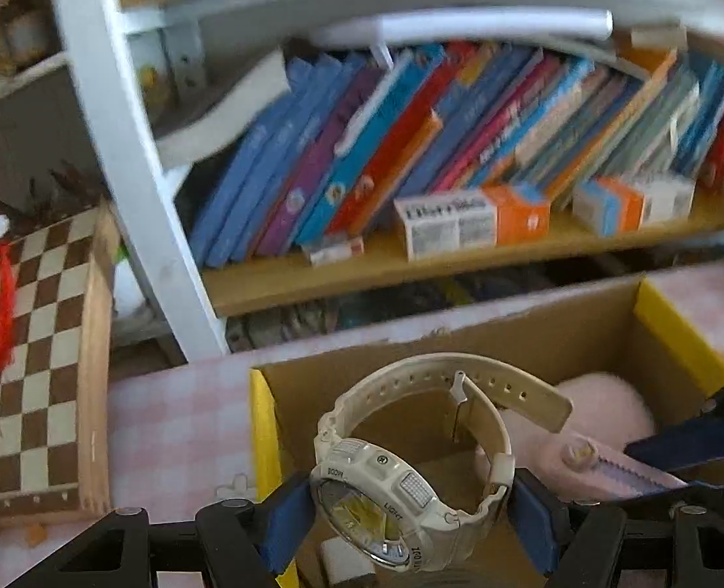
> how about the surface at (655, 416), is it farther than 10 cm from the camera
Yes.
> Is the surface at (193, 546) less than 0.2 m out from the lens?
Yes.
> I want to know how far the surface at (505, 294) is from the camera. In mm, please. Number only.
575
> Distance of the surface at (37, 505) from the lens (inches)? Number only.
10.9
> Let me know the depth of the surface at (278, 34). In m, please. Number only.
0.536
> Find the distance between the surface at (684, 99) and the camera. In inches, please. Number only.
17.5
